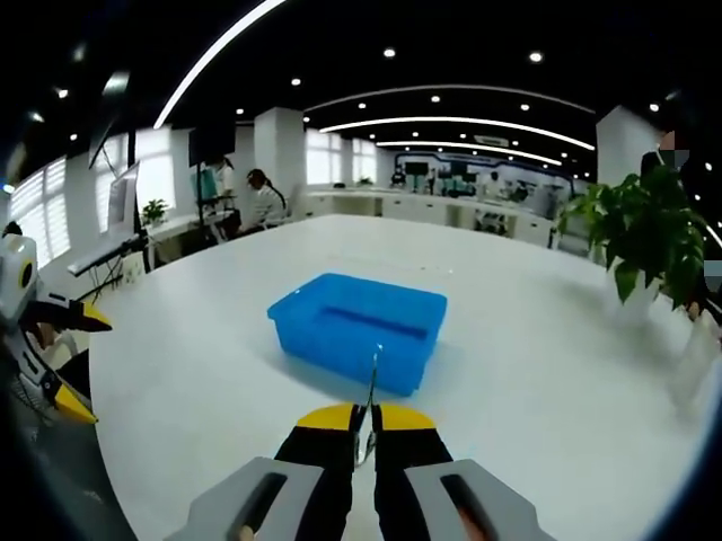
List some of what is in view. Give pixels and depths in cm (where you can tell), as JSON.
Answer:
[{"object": "container", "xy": [355, 328], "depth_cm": 29.5}, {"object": "tweezers", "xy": [371, 389]}]

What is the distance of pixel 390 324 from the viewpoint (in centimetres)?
30.3

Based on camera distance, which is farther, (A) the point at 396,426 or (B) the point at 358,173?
(B) the point at 358,173

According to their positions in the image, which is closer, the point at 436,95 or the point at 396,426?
the point at 396,426

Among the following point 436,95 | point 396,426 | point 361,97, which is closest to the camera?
point 396,426

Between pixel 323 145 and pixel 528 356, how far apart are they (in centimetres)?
598.8

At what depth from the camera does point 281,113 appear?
326.9 cm

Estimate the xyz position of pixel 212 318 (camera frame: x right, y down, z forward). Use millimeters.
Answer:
(-233, 46, 312)

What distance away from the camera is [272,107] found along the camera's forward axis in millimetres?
3146

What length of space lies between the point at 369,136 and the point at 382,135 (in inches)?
13.45

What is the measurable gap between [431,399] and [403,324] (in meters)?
0.115

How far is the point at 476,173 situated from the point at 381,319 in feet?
18.530

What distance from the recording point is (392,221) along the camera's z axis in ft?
3.326

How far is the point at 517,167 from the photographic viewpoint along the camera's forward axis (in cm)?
409.6

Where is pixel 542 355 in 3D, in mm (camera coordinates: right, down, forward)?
(227, 86, 233)

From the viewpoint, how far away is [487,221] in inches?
153.85

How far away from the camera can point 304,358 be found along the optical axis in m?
0.245

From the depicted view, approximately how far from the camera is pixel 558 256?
65.7 cm
